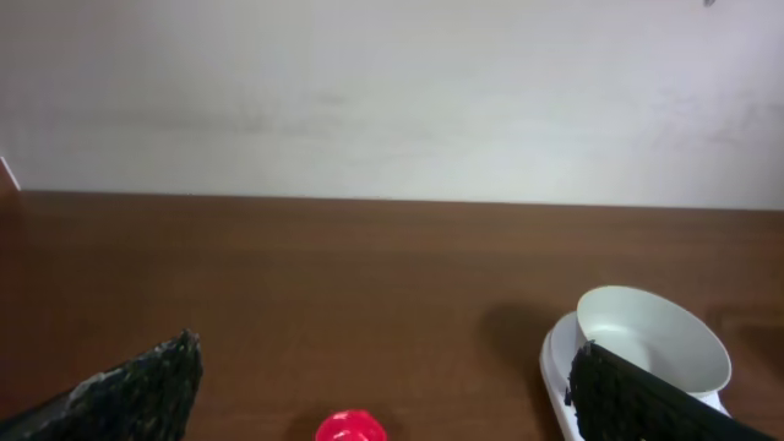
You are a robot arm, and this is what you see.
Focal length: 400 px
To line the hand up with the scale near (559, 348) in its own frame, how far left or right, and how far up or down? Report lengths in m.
The gripper should go 0.16 m to the right and 0.21 m down.

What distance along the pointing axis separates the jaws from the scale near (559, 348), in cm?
About 22 cm, forward only.

